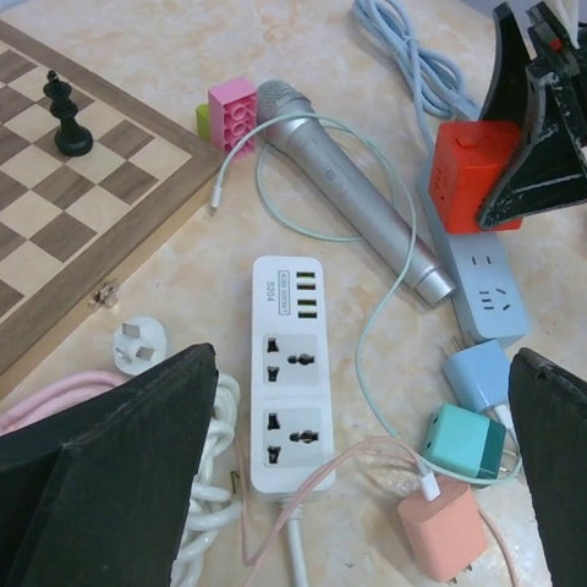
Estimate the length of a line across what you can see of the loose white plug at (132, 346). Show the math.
Real size ≈ 3.1 cm
Edges: (113, 346), (166, 346)
Apparent size = 166 - 113 = 53 px
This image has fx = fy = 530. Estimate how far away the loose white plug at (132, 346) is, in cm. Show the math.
Distance from the camera = focal length * real size / apparent size = 530 * 3.1 / 53 = 31.0 cm
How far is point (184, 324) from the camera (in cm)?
36.5
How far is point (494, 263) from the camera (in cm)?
41.1
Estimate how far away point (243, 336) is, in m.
0.370
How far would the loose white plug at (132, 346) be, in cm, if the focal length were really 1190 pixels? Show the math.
Distance from the camera = focal length * real size / apparent size = 1190 * 3.1 / 53 = 69.6 cm
